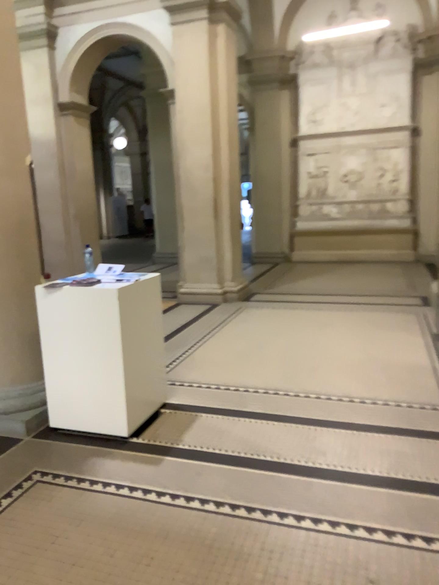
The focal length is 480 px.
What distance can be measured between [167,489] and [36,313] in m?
1.43

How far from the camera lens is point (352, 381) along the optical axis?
3889 mm

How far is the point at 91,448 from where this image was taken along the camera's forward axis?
9.87ft

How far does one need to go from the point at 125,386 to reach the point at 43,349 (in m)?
0.63

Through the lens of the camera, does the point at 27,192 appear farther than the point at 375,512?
Yes

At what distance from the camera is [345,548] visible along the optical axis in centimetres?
207

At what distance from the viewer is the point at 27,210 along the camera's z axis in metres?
3.28

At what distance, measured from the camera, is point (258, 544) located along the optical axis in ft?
6.93

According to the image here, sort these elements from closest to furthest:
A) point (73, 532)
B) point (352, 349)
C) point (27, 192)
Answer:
point (73, 532)
point (27, 192)
point (352, 349)

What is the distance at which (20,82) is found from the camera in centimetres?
333

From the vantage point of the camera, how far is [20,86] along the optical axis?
3.28 meters

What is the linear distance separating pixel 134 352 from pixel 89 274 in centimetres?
63

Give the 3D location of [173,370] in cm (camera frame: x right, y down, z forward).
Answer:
(-40, 76, 434)

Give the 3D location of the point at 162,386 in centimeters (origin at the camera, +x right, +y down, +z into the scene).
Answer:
(-42, 75, 361)

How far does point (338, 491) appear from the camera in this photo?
246cm

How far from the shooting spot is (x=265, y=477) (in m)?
2.62

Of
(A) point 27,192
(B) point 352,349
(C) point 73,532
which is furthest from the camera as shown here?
(B) point 352,349

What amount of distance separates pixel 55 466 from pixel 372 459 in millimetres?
1830

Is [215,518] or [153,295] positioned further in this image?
[153,295]

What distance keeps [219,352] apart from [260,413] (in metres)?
1.44

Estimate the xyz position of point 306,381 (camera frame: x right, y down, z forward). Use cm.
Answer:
(72, 78, 393)

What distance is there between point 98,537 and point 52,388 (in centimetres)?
125
